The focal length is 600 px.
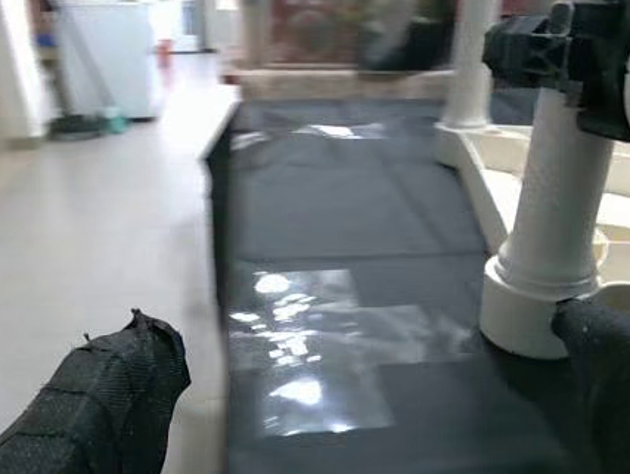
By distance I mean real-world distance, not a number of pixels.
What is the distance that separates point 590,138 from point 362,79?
975mm

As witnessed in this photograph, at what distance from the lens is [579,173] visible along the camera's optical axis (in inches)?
10.20

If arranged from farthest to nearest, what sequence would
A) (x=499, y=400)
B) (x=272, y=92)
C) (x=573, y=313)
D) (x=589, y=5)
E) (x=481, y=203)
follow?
(x=272, y=92) → (x=481, y=203) → (x=499, y=400) → (x=589, y=5) → (x=573, y=313)

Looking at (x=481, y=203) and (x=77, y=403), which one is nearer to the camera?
(x=77, y=403)

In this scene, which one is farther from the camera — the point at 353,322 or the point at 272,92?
the point at 272,92

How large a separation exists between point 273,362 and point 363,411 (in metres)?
0.057

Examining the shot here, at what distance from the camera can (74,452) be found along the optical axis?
0.212ft

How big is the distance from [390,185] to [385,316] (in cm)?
22.1

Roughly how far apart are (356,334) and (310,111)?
0.535 meters

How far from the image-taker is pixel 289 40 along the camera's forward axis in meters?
1.183

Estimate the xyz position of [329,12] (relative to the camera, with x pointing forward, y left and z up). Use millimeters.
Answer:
(1169, -29, 427)

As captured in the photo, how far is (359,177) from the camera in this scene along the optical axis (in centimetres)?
55.2

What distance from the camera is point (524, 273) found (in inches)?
10.90

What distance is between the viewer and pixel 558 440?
0.236 m

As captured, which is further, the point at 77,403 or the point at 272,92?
the point at 272,92

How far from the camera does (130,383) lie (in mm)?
80

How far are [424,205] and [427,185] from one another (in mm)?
50

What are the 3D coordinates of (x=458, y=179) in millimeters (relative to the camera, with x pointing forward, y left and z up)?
(547, -131, 52)

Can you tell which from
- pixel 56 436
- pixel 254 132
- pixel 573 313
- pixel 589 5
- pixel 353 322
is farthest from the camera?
pixel 254 132

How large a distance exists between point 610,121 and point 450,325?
0.140 m

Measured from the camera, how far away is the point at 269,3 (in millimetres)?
1155

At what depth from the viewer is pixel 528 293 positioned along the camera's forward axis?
27.5 centimetres

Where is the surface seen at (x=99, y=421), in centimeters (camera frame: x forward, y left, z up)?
(7.1, 2.6, -2.2)
